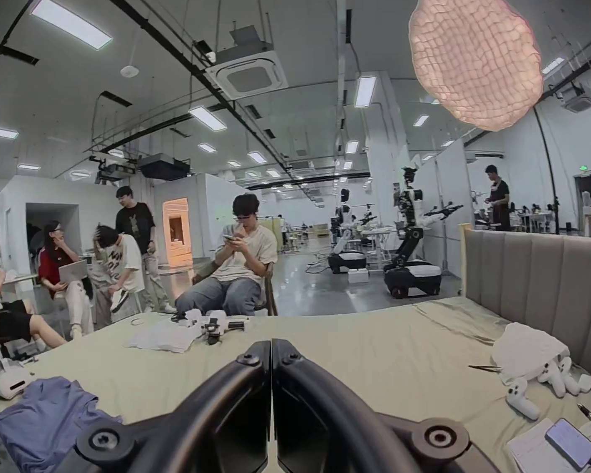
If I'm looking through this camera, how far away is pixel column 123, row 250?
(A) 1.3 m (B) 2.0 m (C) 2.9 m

(B) 2.0 m

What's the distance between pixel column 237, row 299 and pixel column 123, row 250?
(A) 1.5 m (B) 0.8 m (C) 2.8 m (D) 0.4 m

(A) 1.5 m

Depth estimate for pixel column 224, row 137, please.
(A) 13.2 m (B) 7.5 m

(B) 7.5 m

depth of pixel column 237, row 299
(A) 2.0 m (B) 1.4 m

(B) 1.4 m

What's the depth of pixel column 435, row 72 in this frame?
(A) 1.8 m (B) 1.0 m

(B) 1.0 m

